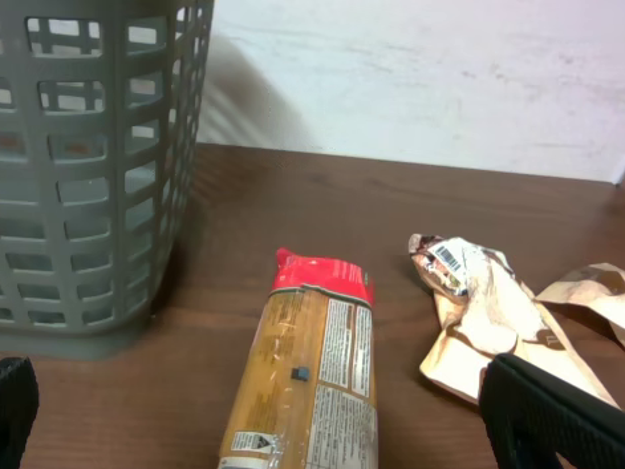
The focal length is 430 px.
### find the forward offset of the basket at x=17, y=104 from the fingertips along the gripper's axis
10.2 centimeters

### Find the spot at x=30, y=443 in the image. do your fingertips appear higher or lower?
Higher

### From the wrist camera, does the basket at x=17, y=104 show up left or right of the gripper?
Left

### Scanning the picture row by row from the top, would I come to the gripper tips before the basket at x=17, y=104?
No

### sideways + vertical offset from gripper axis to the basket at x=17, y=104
Left by 9.5 centimeters / up by 4.9 centimeters

